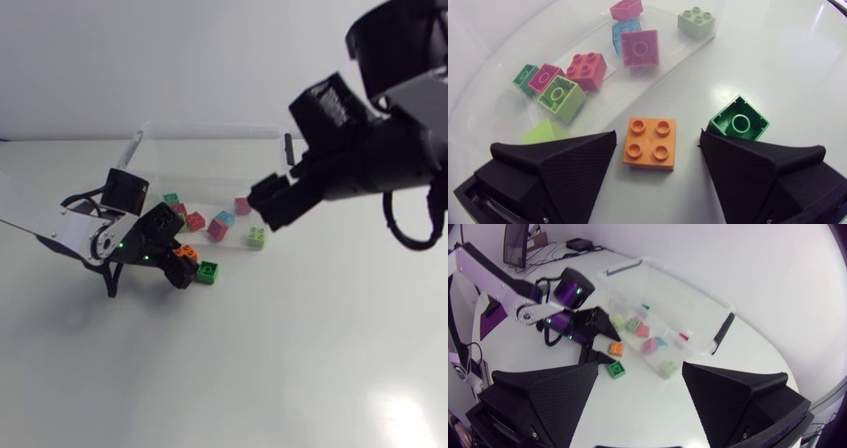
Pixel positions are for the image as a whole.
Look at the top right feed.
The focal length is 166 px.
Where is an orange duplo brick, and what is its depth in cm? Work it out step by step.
Location: (650, 142)
Endpoints: (625, 140), (674, 145)
Apparent size = sqrt((674 - 625)**2 + (145 - 140)**2) = 49 px
Actual size ~ 3.1 cm
Depth = focal length * actual size / apparent size = 166 * 3.1 / 49 = 10.5 cm
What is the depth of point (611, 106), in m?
0.139
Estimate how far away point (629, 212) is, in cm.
8.9
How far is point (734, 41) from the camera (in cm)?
17.3
